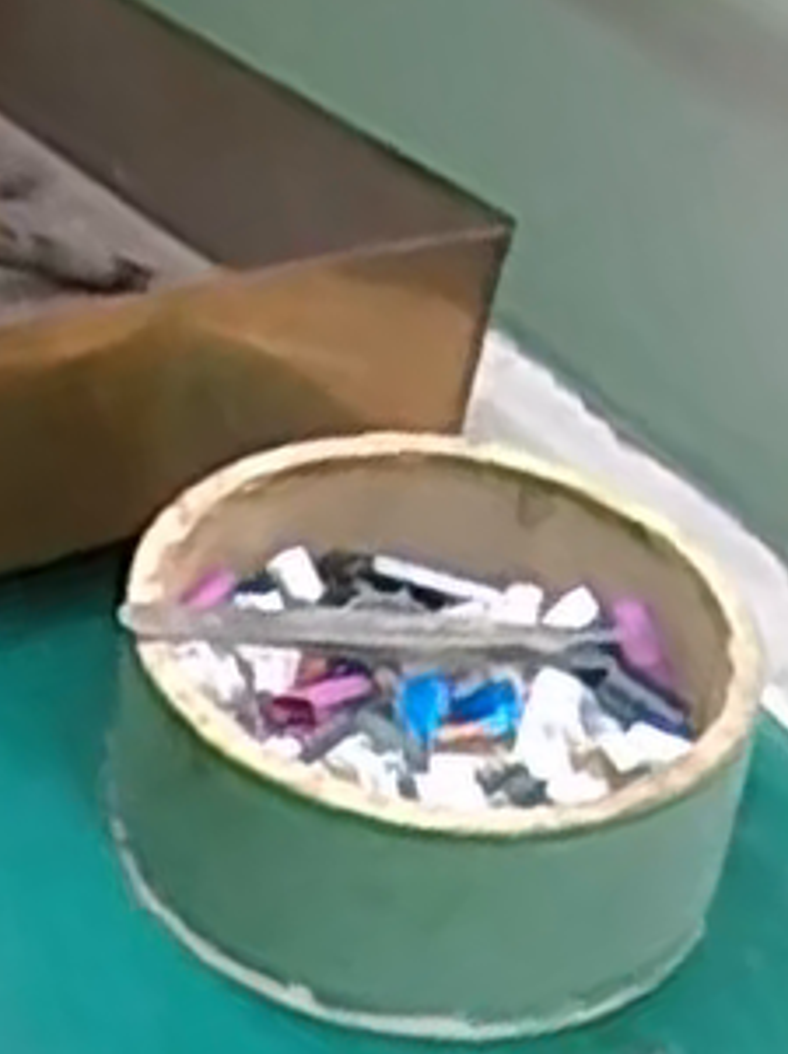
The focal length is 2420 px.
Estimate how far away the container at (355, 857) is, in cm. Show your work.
Endpoints: (107, 738), (754, 738)
Real size ≈ 12.6 cm
Size in pixels = 754 - 107 = 647 px
Distance from the camera = focal length · real size / size in pixels = 2420 · 12.6 / 647 = 47.1 cm
